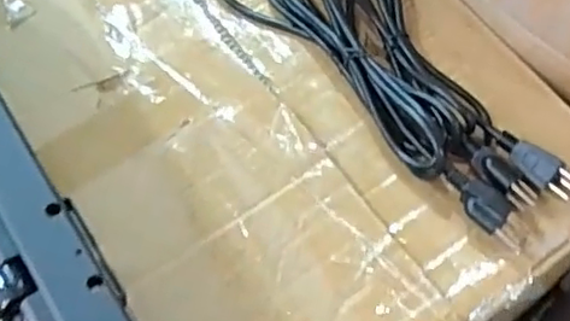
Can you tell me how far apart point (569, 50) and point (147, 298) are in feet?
1.11

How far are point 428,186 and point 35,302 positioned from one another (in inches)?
10.69

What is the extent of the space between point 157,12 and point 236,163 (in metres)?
0.16

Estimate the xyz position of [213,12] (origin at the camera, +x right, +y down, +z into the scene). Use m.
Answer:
(-0.057, -0.122, 0.627)

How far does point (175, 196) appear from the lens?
1.802 ft

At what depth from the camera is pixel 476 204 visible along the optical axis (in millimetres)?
499

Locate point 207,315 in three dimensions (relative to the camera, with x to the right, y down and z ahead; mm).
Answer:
(-49, 101, 509)

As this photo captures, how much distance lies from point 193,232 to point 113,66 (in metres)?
0.16

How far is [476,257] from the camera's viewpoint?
0.50 metres

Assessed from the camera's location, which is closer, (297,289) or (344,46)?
(297,289)

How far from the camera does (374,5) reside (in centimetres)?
59.5

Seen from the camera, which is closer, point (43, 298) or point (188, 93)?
point (43, 298)

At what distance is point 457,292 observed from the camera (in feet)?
1.62

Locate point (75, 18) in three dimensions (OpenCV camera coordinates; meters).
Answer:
(-0.167, -0.115, 0.631)

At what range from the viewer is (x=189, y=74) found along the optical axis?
0.60 meters

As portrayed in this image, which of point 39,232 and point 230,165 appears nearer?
point 39,232

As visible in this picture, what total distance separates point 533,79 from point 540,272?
6.14 inches

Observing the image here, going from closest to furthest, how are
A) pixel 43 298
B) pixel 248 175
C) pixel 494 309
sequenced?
1. pixel 43 298
2. pixel 494 309
3. pixel 248 175

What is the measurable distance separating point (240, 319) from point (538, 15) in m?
0.29

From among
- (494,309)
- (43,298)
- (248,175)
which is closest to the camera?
(43,298)

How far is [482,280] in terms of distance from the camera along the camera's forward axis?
0.49m

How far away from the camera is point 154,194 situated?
1.814 feet

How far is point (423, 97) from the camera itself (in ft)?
1.79
